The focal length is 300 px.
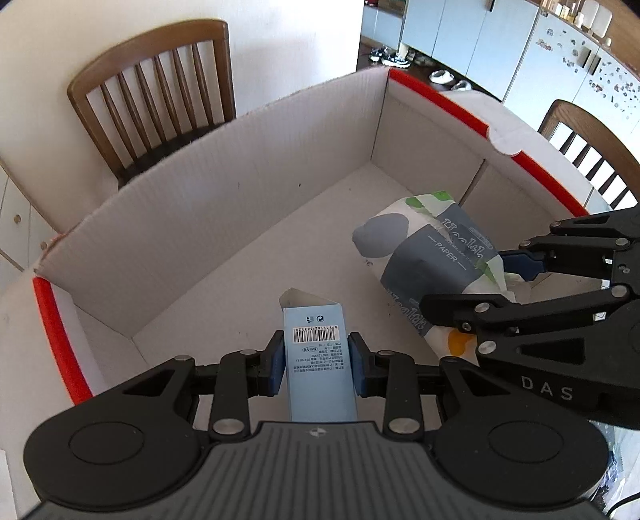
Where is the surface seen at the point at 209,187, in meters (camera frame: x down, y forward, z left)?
(-0.046, 0.163, 0.063)

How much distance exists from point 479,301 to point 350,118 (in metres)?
0.165

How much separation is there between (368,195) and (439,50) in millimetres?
2238

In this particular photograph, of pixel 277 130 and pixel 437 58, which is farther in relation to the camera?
pixel 437 58

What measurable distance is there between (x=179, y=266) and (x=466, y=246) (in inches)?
6.93

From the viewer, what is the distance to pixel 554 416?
0.156 feet

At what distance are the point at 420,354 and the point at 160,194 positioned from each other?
19.4 centimetres

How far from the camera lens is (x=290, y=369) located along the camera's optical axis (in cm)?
12.9

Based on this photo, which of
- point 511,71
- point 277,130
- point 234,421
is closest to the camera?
point 234,421

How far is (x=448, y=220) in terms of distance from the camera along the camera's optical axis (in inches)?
6.19

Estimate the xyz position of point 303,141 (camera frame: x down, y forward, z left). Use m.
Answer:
(-0.086, 0.194, 0.010)

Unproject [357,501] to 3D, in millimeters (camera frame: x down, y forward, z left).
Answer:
(40, 38, -7)

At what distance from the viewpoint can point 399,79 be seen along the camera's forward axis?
19.4 cm

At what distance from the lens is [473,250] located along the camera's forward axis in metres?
0.141

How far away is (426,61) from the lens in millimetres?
1880

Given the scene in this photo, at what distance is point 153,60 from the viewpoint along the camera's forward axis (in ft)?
1.870

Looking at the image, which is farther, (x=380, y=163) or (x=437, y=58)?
(x=437, y=58)

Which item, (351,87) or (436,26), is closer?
(351,87)

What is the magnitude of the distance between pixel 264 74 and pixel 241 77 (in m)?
0.083

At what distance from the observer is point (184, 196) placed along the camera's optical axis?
6.01 inches

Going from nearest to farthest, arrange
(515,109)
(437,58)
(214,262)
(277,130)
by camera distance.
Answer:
(277,130), (214,262), (515,109), (437,58)

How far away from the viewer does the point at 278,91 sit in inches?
36.67
